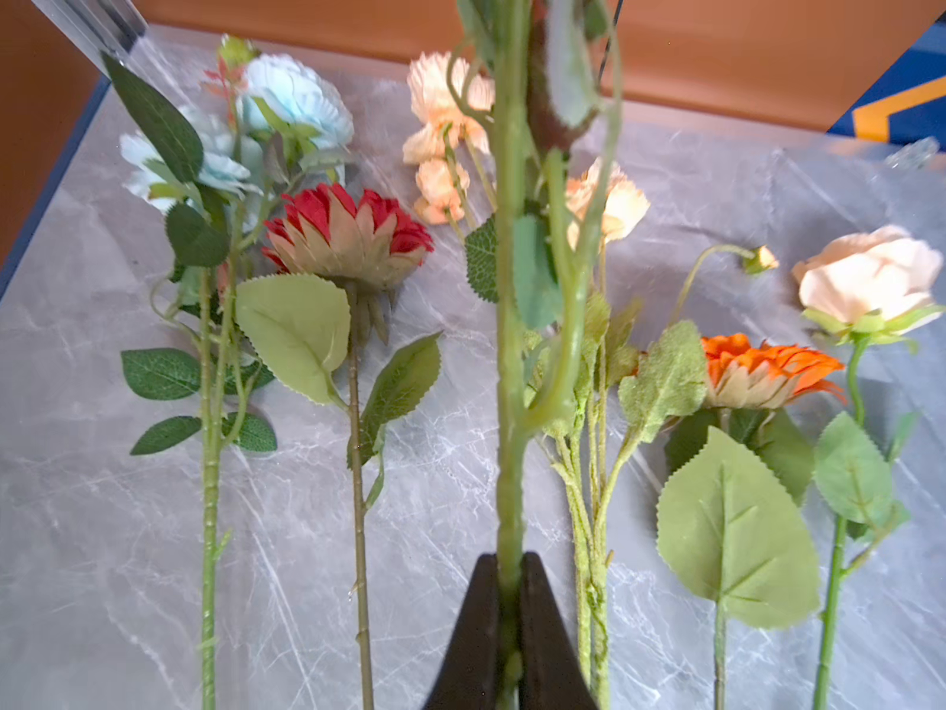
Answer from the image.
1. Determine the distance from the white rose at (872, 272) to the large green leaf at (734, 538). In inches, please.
That's roughly 6.7 in.
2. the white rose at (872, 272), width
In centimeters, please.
4.6 cm, roughly.
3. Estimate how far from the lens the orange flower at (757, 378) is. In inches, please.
It's roughly 7.5 in from the lens.
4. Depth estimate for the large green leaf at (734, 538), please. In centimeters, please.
19.5 cm or so.
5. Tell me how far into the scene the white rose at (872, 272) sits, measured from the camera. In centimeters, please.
23.3 cm, roughly.
